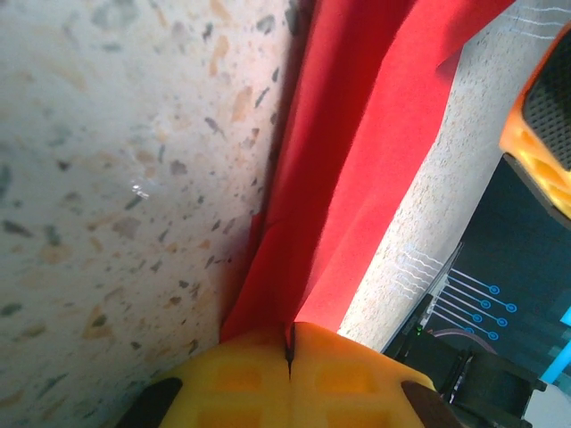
larger camera distance the point at <451, 169> or the point at <434, 63> = the point at <451, 169>
the point at <387, 90> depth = 8.5 cm
which farther the point at <302, 121> or the point at <484, 103> = the point at <484, 103>
closer to camera (the point at <528, 57> vs the point at <139, 361>) = the point at <139, 361>
the point at <451, 169>–the point at <302, 121> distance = 18.6 cm
3D dist the point at <139, 361> to the point at <528, 57> = 34.8 cm
